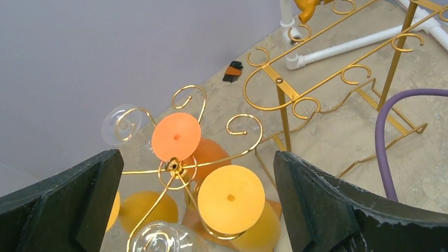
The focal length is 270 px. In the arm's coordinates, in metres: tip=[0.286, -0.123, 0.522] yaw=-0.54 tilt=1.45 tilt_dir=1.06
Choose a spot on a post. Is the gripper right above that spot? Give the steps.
Post: at (412, 7)
Where the gripper would land: (250, 221)
Offset right in the picture ≈ 0.260 m
Offset up in the picture ≈ 0.280 m
Picture right, in the arm's axes = (cos(yaw), sin(yaw)) = (cos(-0.54), sin(-0.54)) = (0.858, -0.514)
Picture up, in the arm's axes = (-sin(yaw), cos(yaw)) = (0.514, 0.858)
Move = offset right · picture right + offset up · picture up = 0.260 · (0.858, -0.514) + 0.280 · (0.514, 0.858) = (0.367, 0.107) m
Goal = tip + move = (0.286, -0.123) + (0.367, 0.107) = (0.653, -0.016) m
Distance to move = √(0.367² + 0.107²) = 0.382 m
Lined up (within 0.02 m)? 0.382 ≥ 0.02, so no
